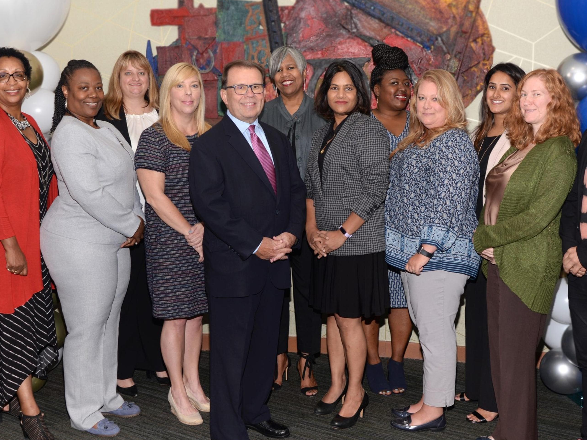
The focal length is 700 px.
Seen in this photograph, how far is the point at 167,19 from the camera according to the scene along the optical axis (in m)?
4.65

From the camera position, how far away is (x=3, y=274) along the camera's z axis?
118 inches

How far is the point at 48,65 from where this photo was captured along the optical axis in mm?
4041

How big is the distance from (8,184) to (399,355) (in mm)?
2253

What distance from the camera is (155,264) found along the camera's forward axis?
130 inches

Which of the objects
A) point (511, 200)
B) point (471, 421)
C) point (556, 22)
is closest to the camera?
point (511, 200)

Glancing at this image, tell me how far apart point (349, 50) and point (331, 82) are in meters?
1.13

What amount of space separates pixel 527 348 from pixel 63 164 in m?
2.13

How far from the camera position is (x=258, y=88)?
294cm

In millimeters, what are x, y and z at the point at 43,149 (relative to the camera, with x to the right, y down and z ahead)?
(-1136, -319, 3148)

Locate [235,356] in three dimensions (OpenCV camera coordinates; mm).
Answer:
(-250, 589, 2979)

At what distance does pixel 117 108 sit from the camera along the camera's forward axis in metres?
3.70

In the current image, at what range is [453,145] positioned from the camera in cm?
303

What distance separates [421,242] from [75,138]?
1584 mm

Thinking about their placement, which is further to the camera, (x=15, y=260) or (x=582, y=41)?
(x=582, y=41)

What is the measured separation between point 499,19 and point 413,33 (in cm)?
51

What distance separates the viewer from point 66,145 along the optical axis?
119 inches

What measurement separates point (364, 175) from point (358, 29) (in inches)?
60.9

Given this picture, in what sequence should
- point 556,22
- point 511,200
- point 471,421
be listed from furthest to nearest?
point 556,22, point 471,421, point 511,200

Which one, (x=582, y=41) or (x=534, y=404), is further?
(x=582, y=41)

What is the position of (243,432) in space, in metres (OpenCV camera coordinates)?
(-0.22, 0.93, 3.02)

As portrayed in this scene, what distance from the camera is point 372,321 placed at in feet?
12.5
